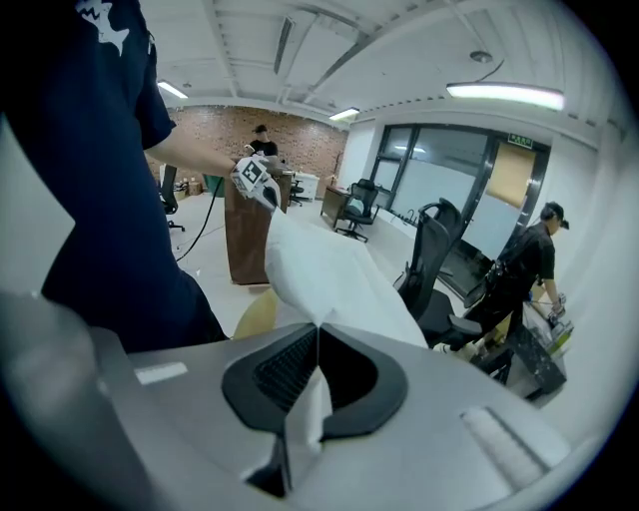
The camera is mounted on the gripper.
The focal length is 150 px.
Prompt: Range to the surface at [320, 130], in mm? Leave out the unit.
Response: 3741

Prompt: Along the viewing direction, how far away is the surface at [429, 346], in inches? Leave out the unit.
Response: 27.1

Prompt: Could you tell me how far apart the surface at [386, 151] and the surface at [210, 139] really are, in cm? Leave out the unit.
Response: 461.5

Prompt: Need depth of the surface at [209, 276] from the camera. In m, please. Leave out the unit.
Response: 1.335

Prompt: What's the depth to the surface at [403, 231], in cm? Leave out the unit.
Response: 225.9

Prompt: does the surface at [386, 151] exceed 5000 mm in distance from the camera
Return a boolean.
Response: false

